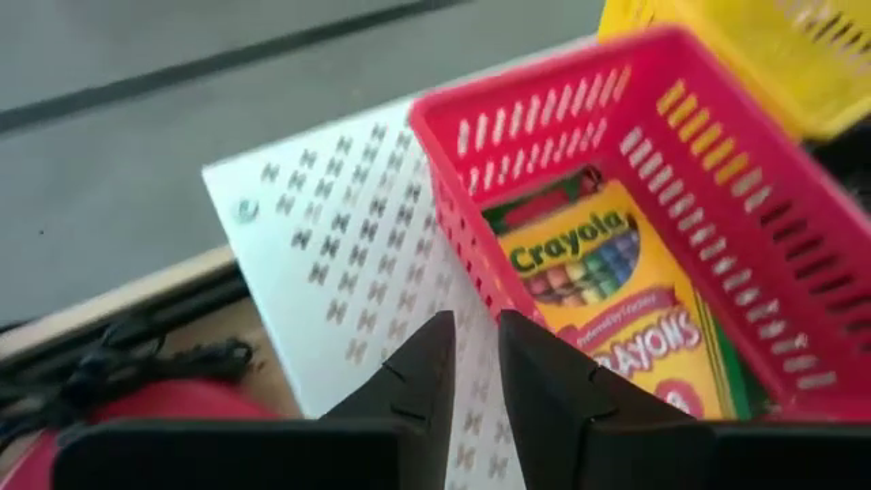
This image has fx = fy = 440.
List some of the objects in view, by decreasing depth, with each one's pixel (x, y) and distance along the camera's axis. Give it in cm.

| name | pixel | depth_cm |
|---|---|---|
| yellow crayon box | [598, 272] | 17.5 |
| pink plastic basket | [779, 253] | 15.1 |

